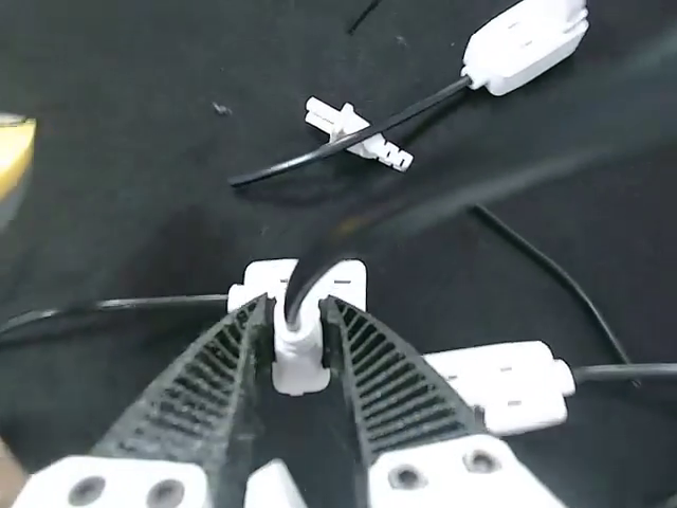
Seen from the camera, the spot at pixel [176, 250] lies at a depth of 22.2 centimeters.
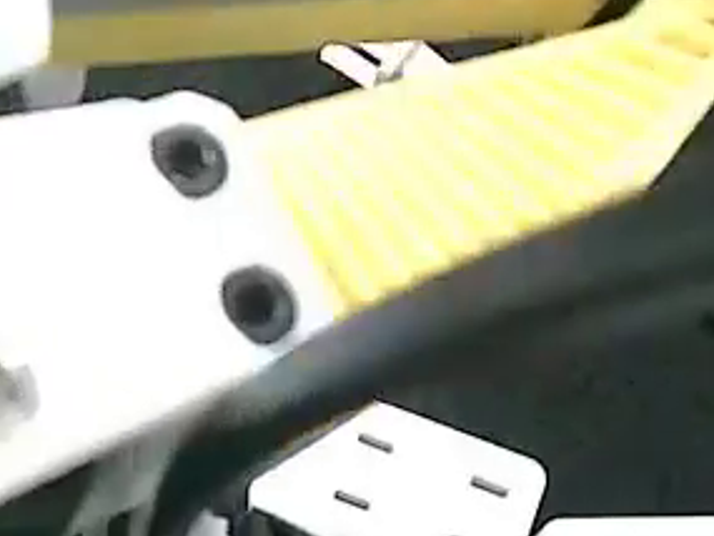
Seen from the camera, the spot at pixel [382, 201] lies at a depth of 8.6 centimeters.
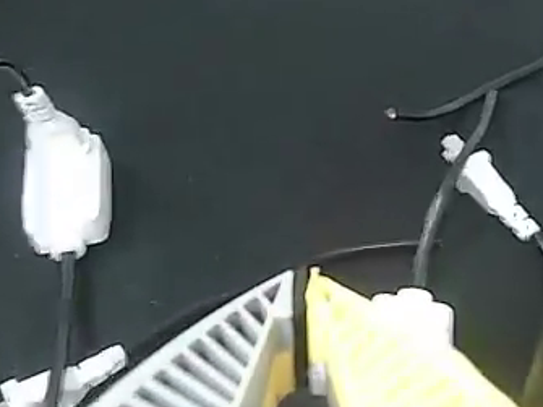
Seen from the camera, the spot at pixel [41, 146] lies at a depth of 31.1 centimeters.
